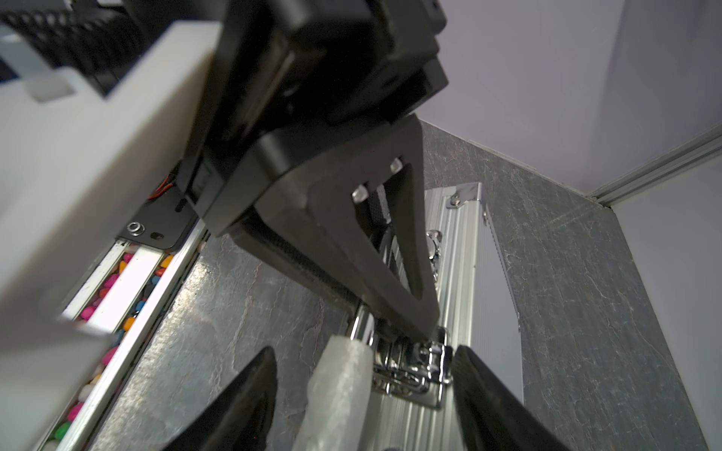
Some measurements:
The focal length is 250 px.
For alignment with the metal latch at column 414, row 362, would you move the gripper left or right? Right.
At what distance from the camera does the metal latch at column 414, row 362 appear? Use cm. Approx. 10.0 centimeters.
